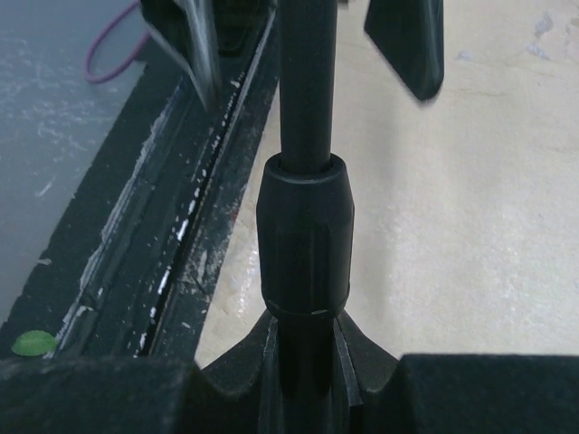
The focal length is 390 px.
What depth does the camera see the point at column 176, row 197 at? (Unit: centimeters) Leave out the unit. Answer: 34.5
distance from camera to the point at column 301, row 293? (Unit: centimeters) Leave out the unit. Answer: 9.9
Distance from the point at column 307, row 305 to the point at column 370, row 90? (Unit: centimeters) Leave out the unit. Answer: 32.1
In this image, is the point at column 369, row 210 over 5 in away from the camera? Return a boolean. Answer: True
